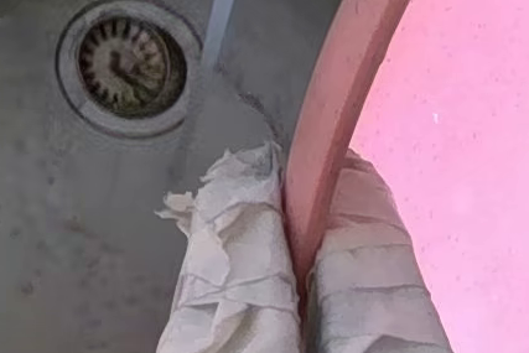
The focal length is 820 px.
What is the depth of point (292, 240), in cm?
11.0
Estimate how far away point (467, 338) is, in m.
0.175
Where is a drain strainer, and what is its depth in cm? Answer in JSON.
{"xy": [130, 46], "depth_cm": 61.1}
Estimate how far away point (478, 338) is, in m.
0.177
